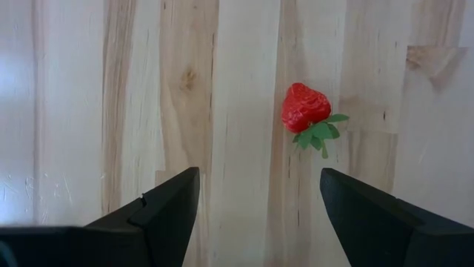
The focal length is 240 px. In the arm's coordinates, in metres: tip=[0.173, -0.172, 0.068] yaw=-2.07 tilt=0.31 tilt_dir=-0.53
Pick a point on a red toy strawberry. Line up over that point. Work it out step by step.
Red toy strawberry: pixel (306, 119)
Spot straight below the gripper: (252, 157)
Gap right in the picture ≈ 0.034 m
Gap up in the picture ≈ 0.028 m
Picture right, in the arm's axes = (cos(yaw), sin(yaw)) = (cos(-2.07), sin(-2.07)) = (-0.479, -0.878)
Picture up, in the arm's axes = (-sin(yaw), cos(yaw)) = (0.878, -0.479)
Move = gap right × picture right + gap up × picture up = 0.034 × (-0.479, -0.878) + 0.028 × (0.878, -0.479) = (0.008, -0.043) m
New position = tip + move = (0.173, -0.172) + (0.008, -0.043) = (0.181, -0.215) m
Length of the move = √(0.008² + (-0.043)²) = 0.044 m
Lined up before moving (within 0.02 m)? 0.044 ≥ 0.02, so no
